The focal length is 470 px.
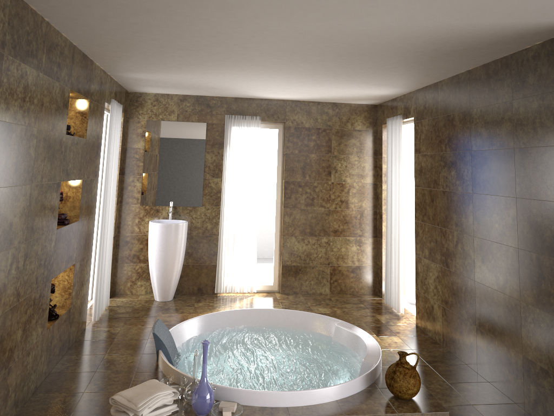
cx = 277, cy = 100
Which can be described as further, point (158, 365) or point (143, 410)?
point (158, 365)

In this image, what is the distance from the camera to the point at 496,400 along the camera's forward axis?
3.33 m

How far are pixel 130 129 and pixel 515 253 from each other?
14.8 feet

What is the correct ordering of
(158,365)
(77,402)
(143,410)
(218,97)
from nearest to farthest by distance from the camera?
1. (143,410)
2. (77,402)
3. (158,365)
4. (218,97)

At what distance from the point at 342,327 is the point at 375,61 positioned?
2.38 m

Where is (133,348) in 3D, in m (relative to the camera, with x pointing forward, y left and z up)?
(4.06, 1.25, -2.15)

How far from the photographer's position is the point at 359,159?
249 inches

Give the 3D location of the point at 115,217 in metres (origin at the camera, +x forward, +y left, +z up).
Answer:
(5.63, 1.94, -1.41)

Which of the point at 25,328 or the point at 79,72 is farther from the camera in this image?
the point at 79,72

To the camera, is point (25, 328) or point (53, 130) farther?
point (53, 130)

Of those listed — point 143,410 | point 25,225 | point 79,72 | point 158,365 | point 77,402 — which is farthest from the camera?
point 79,72

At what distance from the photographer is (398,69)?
420 centimetres

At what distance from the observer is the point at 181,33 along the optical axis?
3.31 meters

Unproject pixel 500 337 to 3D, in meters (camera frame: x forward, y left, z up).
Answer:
(3.51, -1.67, -1.77)

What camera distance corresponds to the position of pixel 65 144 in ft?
11.9

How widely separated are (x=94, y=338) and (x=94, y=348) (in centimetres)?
24

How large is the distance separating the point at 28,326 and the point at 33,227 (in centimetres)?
66

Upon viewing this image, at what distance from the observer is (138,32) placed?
3.32 metres

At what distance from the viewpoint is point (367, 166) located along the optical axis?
6.33 metres

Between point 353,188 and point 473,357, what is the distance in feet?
8.74

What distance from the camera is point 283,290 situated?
5.96 m

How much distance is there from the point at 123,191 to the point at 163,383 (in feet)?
10.7

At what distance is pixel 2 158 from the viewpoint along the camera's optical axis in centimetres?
256
